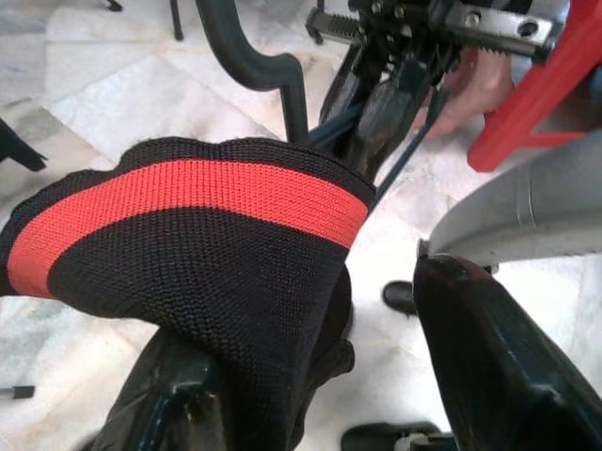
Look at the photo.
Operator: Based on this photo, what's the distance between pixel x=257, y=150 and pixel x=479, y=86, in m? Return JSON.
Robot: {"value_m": 0.929}
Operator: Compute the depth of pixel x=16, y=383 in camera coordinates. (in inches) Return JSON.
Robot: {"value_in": 30.1}
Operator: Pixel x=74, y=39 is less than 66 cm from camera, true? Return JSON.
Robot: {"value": false}
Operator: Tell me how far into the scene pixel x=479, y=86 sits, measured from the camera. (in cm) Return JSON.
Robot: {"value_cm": 86.3}
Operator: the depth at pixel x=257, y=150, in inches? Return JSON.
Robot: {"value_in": 3.1}
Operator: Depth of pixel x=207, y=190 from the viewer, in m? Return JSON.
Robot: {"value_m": 0.072}
